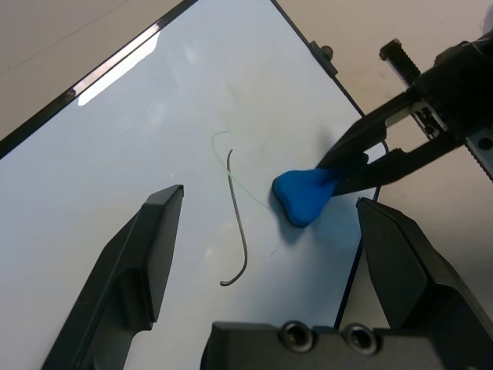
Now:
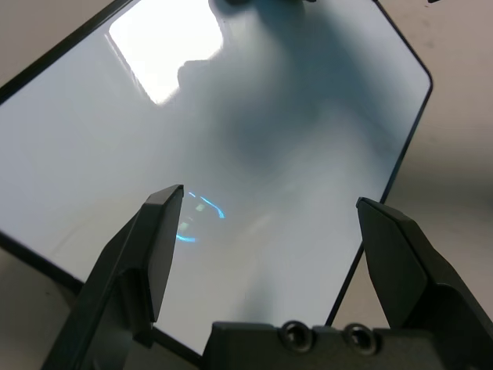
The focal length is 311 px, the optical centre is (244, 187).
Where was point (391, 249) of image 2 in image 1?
on the gripper
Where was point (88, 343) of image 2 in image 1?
on the gripper
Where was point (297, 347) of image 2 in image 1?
on the gripper
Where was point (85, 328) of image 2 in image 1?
on the gripper
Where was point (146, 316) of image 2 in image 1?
on the gripper
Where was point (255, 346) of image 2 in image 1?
on the gripper
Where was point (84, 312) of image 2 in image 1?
on the gripper
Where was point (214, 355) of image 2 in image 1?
on the gripper
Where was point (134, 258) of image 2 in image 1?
on the gripper
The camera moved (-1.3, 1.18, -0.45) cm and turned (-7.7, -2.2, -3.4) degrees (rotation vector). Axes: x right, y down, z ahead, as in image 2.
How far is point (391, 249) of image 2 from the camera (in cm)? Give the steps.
Same point in image 1: it moves with the camera, so can't triangulate
Depth by eye ≈ 9.7 cm
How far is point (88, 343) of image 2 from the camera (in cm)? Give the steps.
Same point in image 1: it moves with the camera, so can't triangulate
Depth by eye ≈ 6.0 cm
